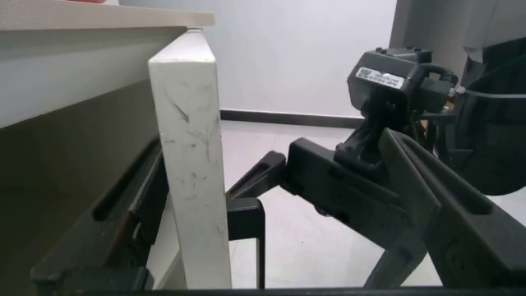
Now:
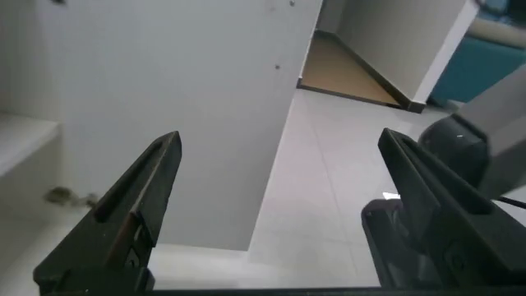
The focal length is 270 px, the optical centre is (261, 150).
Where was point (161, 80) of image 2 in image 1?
hidden
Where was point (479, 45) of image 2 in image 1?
out of view
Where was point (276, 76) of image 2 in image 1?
hidden
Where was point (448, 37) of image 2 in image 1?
out of view
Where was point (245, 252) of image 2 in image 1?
out of view
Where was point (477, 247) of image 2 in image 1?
on the gripper
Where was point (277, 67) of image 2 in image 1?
hidden
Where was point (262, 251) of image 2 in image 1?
out of view
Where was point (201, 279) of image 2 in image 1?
out of view
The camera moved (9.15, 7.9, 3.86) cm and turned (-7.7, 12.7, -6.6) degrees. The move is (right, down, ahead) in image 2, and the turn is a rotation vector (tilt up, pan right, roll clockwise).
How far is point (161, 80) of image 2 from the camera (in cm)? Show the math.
Same point in image 1: hidden, so can't triangulate
Depth by eye ≈ 44.1 cm
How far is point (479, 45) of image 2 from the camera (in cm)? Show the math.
Same point in image 1: out of view, so can't triangulate
Depth by eye ≈ 187.3 cm
